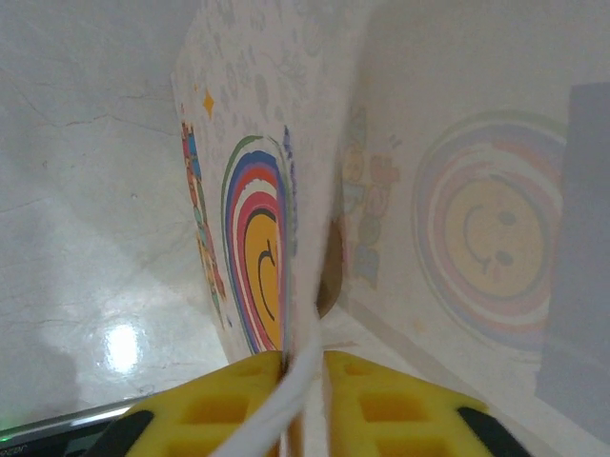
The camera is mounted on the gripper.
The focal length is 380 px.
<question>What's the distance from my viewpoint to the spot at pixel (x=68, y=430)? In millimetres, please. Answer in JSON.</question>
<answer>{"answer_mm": 306}</answer>
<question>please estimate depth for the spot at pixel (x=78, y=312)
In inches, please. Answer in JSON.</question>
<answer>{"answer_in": 11.3}</answer>
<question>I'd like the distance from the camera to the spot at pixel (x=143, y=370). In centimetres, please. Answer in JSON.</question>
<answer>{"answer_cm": 31.7}</answer>
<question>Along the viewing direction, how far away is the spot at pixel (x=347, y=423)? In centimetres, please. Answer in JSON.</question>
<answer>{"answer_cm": 6.0}</answer>
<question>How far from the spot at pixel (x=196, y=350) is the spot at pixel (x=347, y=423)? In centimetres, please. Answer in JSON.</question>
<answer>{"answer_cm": 29.9}</answer>
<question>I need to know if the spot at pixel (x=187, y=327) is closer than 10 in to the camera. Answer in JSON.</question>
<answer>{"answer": false}</answer>
